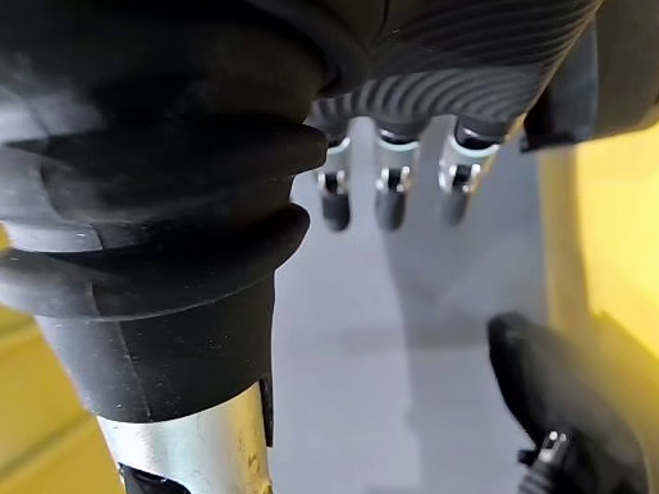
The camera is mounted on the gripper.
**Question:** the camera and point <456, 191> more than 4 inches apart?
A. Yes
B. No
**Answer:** A

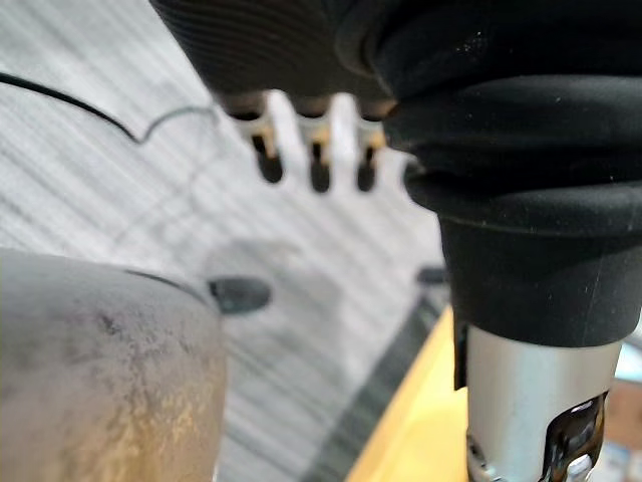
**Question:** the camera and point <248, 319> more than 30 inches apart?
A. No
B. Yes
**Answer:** A

